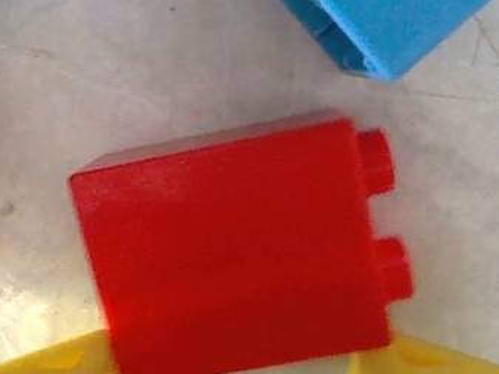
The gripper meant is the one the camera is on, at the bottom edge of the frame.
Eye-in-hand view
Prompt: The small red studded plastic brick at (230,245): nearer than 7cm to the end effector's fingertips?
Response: Yes

